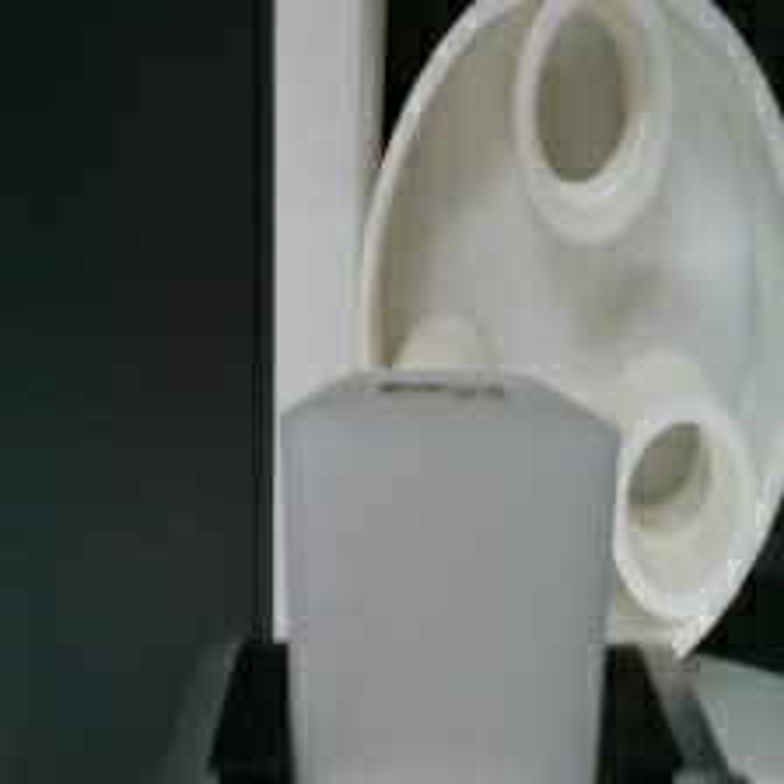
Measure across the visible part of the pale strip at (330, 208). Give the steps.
Physical span ≈ 2.2 cm
Opposite edges: (274, 208), (365, 208)
Span in the image = 365 − 274 = 91 px
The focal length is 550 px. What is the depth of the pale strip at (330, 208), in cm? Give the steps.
Depth = focal length × physical span / span in the image = 550 × 2.2 / 91 = 13.3 cm
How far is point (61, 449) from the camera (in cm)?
19.4
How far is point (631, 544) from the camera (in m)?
0.14
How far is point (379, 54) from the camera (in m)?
0.14
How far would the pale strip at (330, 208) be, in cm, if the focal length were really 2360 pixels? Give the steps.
Depth = focal length × physical span / span in the image = 2360 × 2.2 / 91 = 57.1 cm
